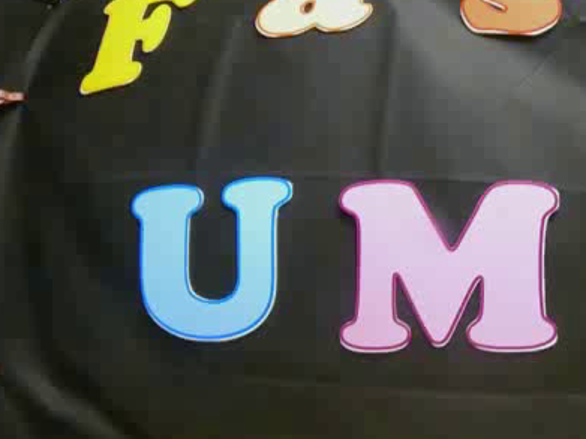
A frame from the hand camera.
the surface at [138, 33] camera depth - 111 centimetres
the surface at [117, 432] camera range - 97 centimetres
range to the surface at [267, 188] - 90 centimetres
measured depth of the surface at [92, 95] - 111 centimetres
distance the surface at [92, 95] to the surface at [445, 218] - 91 centimetres
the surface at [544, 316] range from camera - 71 centimetres
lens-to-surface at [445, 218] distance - 79 centimetres
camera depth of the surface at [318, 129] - 90 centimetres
